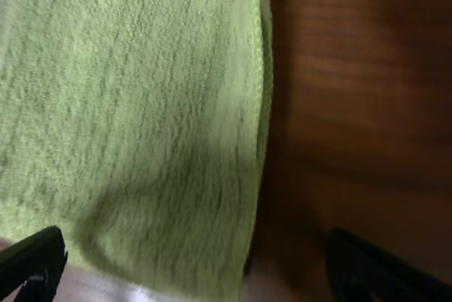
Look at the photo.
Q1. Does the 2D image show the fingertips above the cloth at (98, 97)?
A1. no

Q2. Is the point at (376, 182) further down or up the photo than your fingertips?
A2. up

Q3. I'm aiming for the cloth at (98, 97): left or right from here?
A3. left

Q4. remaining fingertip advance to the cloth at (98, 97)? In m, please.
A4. approx. 0.049 m

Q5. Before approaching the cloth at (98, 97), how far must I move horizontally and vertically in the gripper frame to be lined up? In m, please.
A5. 0.042 m left, 0.042 m up

